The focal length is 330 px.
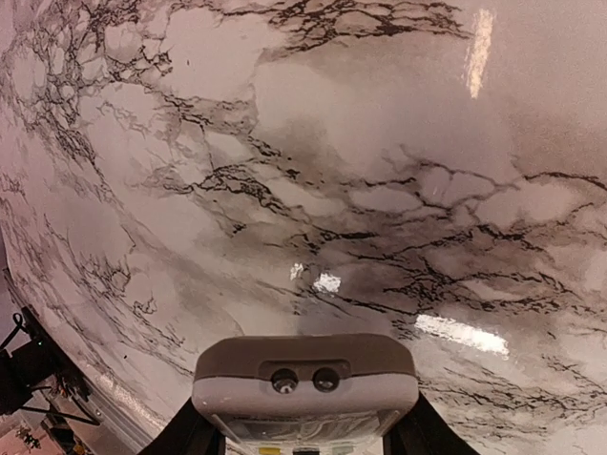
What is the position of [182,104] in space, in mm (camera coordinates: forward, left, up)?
(133, 54, 55)

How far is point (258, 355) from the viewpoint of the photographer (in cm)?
6.3

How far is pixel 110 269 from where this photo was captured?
0.666ft

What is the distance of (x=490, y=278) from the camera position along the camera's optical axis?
9.9 cm

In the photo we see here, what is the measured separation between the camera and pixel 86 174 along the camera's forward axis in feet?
0.607

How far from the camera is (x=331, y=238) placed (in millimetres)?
121

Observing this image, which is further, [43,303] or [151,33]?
[43,303]

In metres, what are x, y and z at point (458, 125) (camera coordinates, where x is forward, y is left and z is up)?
(0.090, -0.048, 0.031)

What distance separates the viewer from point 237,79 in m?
0.117

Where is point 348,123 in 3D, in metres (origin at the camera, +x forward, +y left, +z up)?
(0.105, -0.015, 0.034)

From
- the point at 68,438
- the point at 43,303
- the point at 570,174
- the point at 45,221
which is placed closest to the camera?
the point at 570,174

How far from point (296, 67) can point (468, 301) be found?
10.2cm

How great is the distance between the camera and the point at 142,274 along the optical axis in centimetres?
18.4

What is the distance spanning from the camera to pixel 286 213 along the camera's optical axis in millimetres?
126

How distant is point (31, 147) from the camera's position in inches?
8.87

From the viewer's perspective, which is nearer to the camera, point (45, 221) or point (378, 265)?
point (378, 265)

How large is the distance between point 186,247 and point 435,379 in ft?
0.428

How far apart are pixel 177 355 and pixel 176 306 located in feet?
0.142

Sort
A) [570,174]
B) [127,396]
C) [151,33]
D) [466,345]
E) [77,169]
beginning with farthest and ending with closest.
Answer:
[127,396]
[77,169]
[151,33]
[466,345]
[570,174]

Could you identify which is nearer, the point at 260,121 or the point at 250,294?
the point at 260,121

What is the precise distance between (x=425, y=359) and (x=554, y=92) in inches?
4.20

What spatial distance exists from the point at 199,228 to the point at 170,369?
126 mm

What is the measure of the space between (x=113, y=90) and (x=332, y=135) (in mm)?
132
